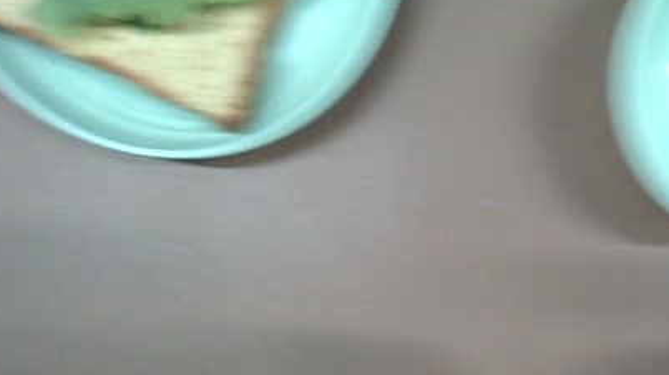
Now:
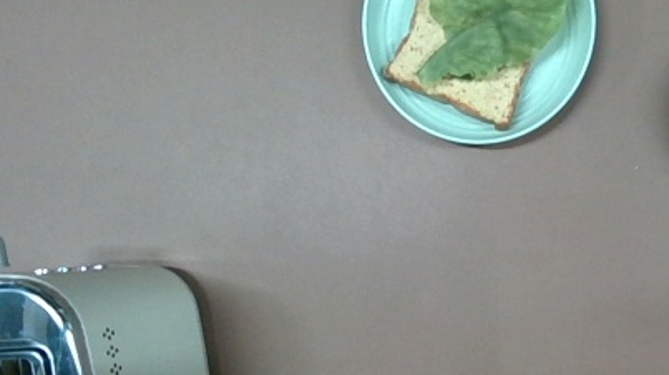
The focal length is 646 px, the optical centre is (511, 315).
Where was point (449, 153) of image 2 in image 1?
[134, 176]
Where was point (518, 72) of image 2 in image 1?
[256, 18]
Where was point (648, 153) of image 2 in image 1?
[514, 177]
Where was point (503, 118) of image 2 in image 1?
[231, 108]
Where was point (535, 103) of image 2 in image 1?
[297, 82]
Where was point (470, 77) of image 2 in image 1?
[145, 22]
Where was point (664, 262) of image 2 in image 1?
[547, 373]
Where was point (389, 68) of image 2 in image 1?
out of view
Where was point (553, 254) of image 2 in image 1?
[346, 360]
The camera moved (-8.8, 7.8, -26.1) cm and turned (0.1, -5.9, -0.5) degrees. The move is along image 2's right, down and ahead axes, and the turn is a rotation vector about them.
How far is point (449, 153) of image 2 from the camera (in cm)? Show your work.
Same point in image 1: (134, 176)
Lens distortion: small
With the camera's turn undone = (134, 176) rotated by (-0.1, 5.9, 0.5) degrees = (220, 182)
Shift in x = 220 - 449 = -229 px
Pixels from centre = 220 - 511 = -291 px
Depth = (focal length * move right - pixels from centre * move ahead) / shift = (646 * (-8.8) - (-291) * (-26.1)) / (-229) = (-5684.8 - 7595.1) / (-229) = -13279.9 / (-229) = 58.0 cm
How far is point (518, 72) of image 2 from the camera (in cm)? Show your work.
Same point in image 1: (256, 18)
Lens distortion: small
With the camera's turn undone = (256, 18) rotated by (-0.1, 5.9, 0.5) degrees = (333, 28)
Shift in x = 333 - 518 = -185 px
Pixels from centre = 333 - 511 = -178 px
Depth = (focal length * move right - pixels from centre * move ahead) / shift = (646 * (-8.8) - (-178) * (-26.1)) / (-185) = (-5684.8 - 4645.8) / (-185) = -10330.6 / (-185) = 55.8 cm
